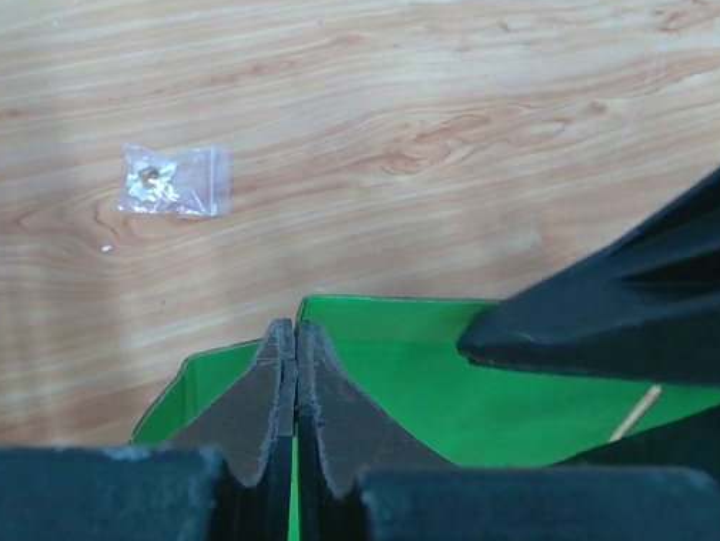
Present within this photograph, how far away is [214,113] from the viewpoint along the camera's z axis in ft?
1.184

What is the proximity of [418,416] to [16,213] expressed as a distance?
0.255 meters

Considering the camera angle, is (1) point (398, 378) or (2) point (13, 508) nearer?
(2) point (13, 508)

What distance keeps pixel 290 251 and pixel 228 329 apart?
5.5 centimetres

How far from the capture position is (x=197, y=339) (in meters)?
0.317

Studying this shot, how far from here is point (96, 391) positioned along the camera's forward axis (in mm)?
297

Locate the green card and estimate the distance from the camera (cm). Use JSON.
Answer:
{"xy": [444, 386], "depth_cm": 17.1}

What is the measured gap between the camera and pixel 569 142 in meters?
0.410

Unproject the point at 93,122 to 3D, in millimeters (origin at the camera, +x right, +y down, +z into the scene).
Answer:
(-154, -86, 342)

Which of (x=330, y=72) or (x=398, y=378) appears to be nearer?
(x=398, y=378)

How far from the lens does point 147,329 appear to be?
1.025 feet

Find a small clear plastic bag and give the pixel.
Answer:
[174, 180]

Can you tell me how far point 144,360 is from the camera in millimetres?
307

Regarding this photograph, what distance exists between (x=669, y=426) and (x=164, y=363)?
0.227 metres

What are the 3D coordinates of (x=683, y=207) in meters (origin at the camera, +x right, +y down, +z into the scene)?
(0.073, -0.014, 0.147)

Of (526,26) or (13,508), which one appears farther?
(526,26)

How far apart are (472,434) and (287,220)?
0.644 ft

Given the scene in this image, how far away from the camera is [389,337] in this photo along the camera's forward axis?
15.8 cm

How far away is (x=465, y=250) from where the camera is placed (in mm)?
368
